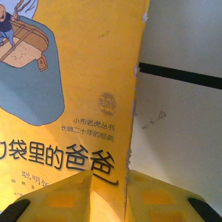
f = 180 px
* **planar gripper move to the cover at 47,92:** left: 2.9 centimeters; up: 4.2 centimeters
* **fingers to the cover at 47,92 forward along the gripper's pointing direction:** 1.5 centimeters
